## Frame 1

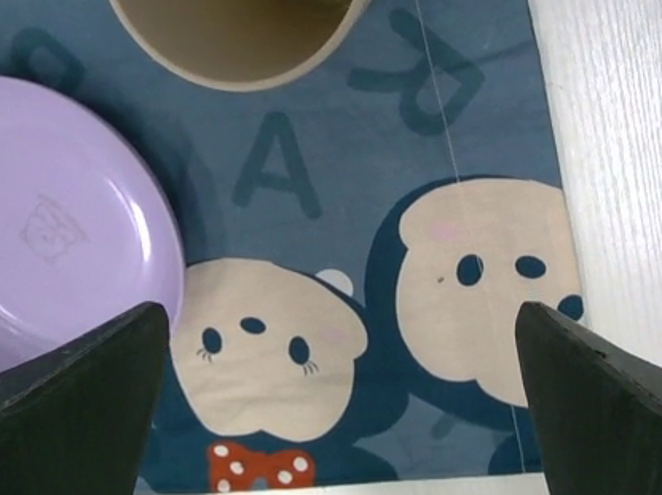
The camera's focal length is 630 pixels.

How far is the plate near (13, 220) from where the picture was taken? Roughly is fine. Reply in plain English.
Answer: The camera is separated from the plate near (13, 220) by 389 mm.
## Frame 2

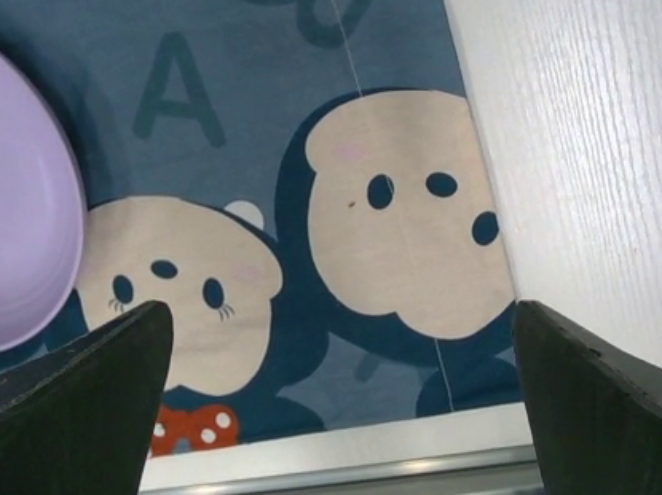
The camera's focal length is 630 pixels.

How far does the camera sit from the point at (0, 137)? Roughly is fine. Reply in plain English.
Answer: The z-distance from the camera to the point at (0, 137) is 350 mm.
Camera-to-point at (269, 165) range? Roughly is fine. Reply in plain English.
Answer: The z-distance from the camera to the point at (269, 165) is 332 mm.
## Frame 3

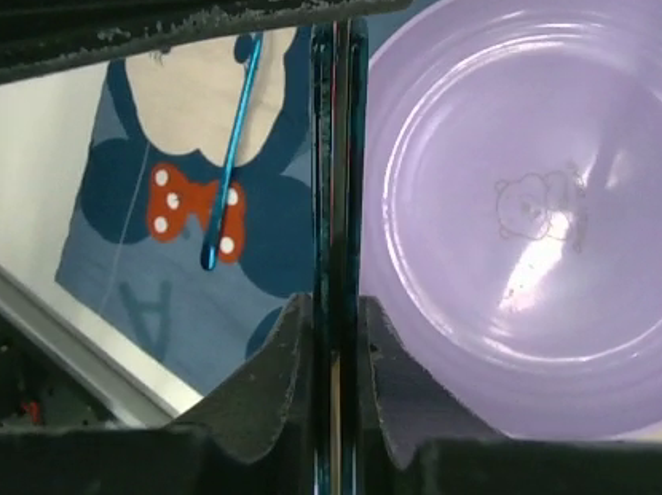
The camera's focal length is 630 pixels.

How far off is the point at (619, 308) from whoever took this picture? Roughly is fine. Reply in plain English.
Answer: The depth of the point at (619, 308) is 267 mm.
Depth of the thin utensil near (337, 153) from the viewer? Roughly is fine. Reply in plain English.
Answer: Judging by eye, the thin utensil near (337, 153) is 103 mm from the camera.
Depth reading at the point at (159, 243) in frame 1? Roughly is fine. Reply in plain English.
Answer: Judging by eye, the point at (159, 243) in frame 1 is 364 mm from the camera.
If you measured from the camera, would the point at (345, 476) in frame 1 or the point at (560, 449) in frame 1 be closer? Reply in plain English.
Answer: Of the point at (345, 476) in frame 1 and the point at (560, 449) in frame 1, the lower depth value goes to the point at (560, 449) in frame 1.
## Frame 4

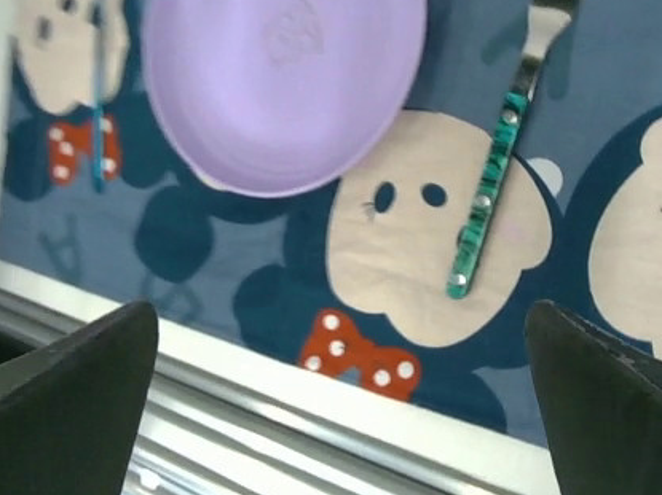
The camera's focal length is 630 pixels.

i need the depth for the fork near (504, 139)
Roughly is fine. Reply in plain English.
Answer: The distance from the camera to the fork near (504, 139) is 322 mm.
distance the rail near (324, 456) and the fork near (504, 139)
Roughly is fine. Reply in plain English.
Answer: Measured in 3D, the distance from the rail near (324, 456) to the fork near (504, 139) is 229 mm.
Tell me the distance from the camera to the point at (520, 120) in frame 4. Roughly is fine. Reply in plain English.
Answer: Along the camera's viewing axis, the point at (520, 120) in frame 4 is 317 mm out.
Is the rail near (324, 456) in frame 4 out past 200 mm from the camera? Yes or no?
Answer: Yes.
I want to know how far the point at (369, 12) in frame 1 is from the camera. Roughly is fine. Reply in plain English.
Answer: From where the picture was taken, the point at (369, 12) in frame 1 is about 297 mm away.
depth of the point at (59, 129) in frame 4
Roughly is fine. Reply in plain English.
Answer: The point at (59, 129) in frame 4 lies at roughly 504 mm from the camera.
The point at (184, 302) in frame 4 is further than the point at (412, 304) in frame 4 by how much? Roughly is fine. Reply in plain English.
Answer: The extra depth of the point at (184, 302) in frame 4 over the point at (412, 304) in frame 4 is 88 mm.
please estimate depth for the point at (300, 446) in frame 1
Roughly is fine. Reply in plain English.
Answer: From the lens, the point at (300, 446) in frame 1 is about 413 mm away.
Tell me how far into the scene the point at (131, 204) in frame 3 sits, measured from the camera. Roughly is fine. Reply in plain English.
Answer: The distance from the camera to the point at (131, 204) in frame 3 is 411 mm.
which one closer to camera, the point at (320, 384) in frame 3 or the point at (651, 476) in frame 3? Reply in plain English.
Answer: Looking at the point at (320, 384) in frame 3 and the point at (651, 476) in frame 3, what sits nearer the lens is the point at (651, 476) in frame 3.
